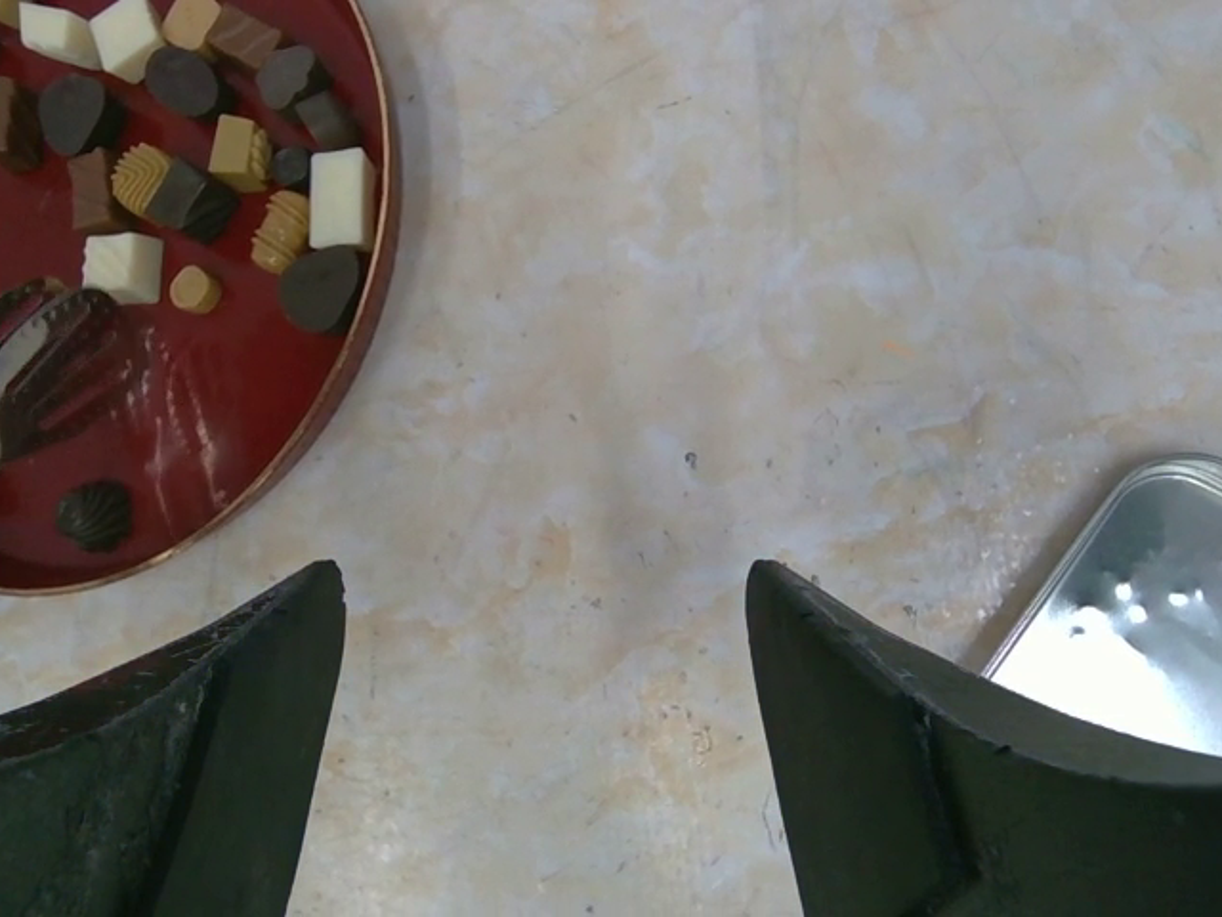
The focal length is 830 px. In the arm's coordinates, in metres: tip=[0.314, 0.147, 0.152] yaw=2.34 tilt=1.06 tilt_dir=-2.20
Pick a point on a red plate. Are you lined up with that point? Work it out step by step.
Red plate: pixel (231, 405)
Going straight down, the gripper lands at: (667, 590)
Offset right in the picture ≈ -0.171 m
Offset up in the picture ≈ 0.071 m
Picture right, in the arm's axes = (cos(yaw), sin(yaw)) = (cos(2.34), sin(2.34)) = (-0.696, 0.718)
Picture up, in the arm's axes = (-sin(yaw), cos(yaw)) = (-0.718, -0.696)
Move = offset right × picture right + offset up × picture up = -0.171 × (-0.696, 0.718) + 0.071 × (-0.718, -0.696) = (0.068, -0.172) m
Goal = tip + move = (0.314, 0.147) + (0.068, -0.172) = (0.382, -0.025) m
Distance to move = √(0.068² + (-0.172)²) = 0.185 m
Lined up (within 0.02 m)? 0.185 ≥ 0.02, so no
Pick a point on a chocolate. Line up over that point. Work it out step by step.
Chocolate: pixel (81, 109)
Going straight down, the gripper lands at: (667, 590)
Offset right in the picture ≈ -0.234 m
Offset up in the picture ≈ 0.194 m
Picture right, in the arm's axes = (cos(yaw), sin(yaw)) = (cos(2.34), sin(2.34)) = (-0.696, 0.718)
Picture up, in the arm's axes = (-sin(yaw), cos(yaw)) = (-0.718, -0.696)
Move = offset right × picture right + offset up × picture up = -0.234 × (-0.696, 0.718) + 0.194 × (-0.718, -0.696) = (0.024, -0.303) m
Goal = tip + move = (0.314, 0.147) + (0.024, -0.303) = (0.338, -0.156) m
Distance to move = √(0.024² + (-0.303)²) = 0.304 m
Lined up before the move (within 0.02 m)? 0.304 ≥ 0.02, so no
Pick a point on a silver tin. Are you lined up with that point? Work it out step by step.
Silver tin: pixel (1194, 639)
Going straight down, the gripper lands at: (667, 590)
Offset right in the picture ≈ 0.152 m
Offset up in the picture ≈ -0.014 m
Picture right, in the arm's axes = (cos(yaw), sin(yaw)) = (cos(2.34), sin(2.34)) = (-0.696, 0.718)
Picture up, in the arm's axes = (-sin(yaw), cos(yaw)) = (-0.718, -0.696)
Move = offset right × picture right + offset up × picture up = 0.152 × (-0.696, 0.718) + (-0.014) × (-0.718, -0.696) = (-0.096, 0.119) m
Goal = tip + move = (0.314, 0.147) + (-0.096, 0.119) = (0.218, 0.266) m
Distance to move = √((-0.096)² + 0.119²) = 0.153 m
Lined up (within 0.02 m)? 0.153 ≥ 0.02, so no
